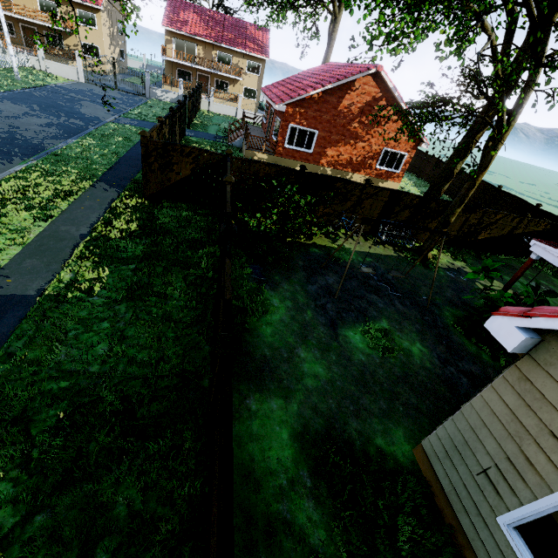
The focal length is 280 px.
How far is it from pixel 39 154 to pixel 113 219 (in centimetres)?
741

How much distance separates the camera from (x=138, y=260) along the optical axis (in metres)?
8.27

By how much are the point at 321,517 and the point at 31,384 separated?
17.7ft

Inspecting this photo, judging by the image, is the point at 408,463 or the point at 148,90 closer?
the point at 408,463

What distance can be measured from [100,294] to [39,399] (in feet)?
9.05

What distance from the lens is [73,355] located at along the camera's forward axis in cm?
555

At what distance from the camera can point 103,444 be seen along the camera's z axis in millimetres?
4438

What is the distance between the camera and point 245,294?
780cm

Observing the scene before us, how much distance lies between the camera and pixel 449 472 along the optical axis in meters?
4.71

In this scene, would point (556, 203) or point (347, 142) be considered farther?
point (556, 203)

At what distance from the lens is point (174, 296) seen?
24.4 ft

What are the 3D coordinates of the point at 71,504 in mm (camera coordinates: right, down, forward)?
(-2850, 3102, 3840)

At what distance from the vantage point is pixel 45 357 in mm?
5414

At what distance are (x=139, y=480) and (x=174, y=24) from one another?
47.4m

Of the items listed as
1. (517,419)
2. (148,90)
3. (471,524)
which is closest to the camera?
(517,419)

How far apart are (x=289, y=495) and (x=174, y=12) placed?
50.5 m

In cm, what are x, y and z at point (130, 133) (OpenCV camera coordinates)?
(-975, -952, 1830)

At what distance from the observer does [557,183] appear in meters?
65.2

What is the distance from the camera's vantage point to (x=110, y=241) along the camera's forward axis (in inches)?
337

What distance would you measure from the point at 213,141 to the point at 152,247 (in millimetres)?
15540

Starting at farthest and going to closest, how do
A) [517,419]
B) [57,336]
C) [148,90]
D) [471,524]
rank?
[148,90] → [57,336] → [471,524] → [517,419]

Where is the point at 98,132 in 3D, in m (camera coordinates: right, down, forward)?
(-11.16, -9.11, 17.30)

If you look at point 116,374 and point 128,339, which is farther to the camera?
point 128,339
